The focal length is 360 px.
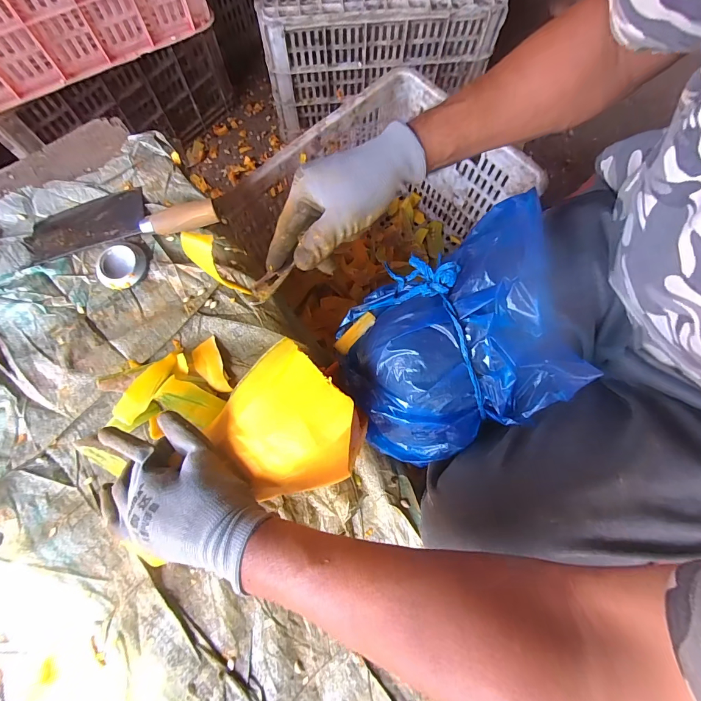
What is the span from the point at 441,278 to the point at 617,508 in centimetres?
23.7

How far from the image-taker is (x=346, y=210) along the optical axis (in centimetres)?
30.8

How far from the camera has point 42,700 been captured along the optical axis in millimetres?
358

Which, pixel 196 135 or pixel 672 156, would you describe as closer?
pixel 672 156

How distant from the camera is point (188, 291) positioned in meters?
0.465

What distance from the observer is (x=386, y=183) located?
0.311 meters

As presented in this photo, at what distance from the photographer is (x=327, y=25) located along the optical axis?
71.3cm

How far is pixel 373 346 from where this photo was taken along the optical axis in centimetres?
34.0

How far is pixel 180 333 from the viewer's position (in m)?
0.455

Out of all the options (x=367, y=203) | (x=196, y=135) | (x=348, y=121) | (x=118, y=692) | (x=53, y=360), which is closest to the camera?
(x=367, y=203)

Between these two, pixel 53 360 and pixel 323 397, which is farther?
pixel 53 360

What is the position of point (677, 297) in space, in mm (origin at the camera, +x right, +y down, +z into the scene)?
(224, -36, 245)

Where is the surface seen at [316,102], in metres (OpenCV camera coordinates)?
(-0.082, -0.599, 0.864)

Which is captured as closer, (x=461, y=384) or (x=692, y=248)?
(x=692, y=248)

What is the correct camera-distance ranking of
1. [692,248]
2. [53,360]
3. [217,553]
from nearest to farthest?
[692,248], [217,553], [53,360]

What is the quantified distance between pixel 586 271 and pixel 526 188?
370mm

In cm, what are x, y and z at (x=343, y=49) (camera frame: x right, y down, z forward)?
(-1.5, -64.1, 76.3)

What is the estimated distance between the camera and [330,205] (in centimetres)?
31.3

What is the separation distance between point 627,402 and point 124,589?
551 mm

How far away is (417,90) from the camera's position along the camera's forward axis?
2.174 feet

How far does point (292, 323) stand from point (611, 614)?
397 mm

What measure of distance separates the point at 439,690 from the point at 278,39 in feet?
3.267

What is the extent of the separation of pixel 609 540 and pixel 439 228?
0.731 m
